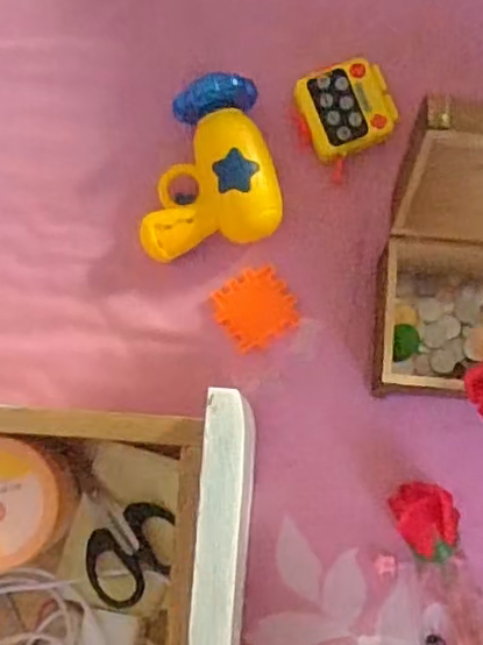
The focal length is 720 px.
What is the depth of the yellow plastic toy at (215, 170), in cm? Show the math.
Edges: (199, 76), (199, 244)
Real span ≈ 12.1 cm
Span in the image = 244 − 76 = 168 px
Distance = focal length × real span / span in the image = 720 × 12.1 / 168 = 51.9 cm
